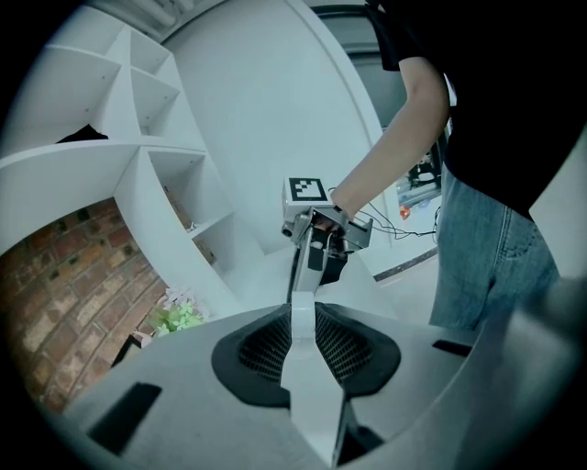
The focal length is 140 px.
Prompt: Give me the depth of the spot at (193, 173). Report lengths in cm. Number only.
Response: 44.0

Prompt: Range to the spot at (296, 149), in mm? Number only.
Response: 682

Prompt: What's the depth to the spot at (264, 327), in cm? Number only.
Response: 7.1

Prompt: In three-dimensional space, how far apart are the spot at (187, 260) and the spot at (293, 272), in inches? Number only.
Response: 11.0

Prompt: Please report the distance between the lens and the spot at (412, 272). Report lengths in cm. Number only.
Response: 100.3

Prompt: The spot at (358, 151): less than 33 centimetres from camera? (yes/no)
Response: no

